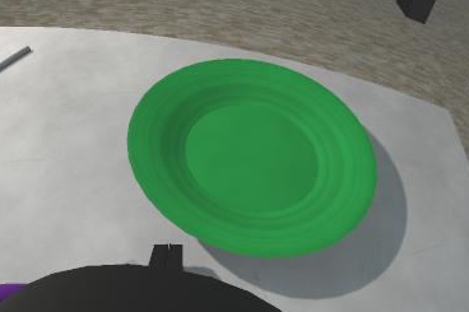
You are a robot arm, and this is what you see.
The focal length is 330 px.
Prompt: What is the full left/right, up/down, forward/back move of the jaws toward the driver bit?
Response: It needs 16 centimeters left, 13 centimeters up and 11 centimeters forward.

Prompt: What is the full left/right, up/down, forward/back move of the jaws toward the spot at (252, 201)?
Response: It needs 5 centimeters right, 2 centimeters up and 3 centimeters forward.

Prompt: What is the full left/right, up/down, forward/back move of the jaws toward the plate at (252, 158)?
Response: It needs 5 centimeters right, 5 centimeters up and 5 centimeters forward.

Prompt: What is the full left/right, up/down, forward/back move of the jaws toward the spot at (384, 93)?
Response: It needs 19 centimeters right, 10 centimeters up and 11 centimeters forward.

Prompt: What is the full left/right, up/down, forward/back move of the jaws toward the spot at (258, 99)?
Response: It needs 6 centimeters right, 9 centimeters up and 8 centimeters forward.

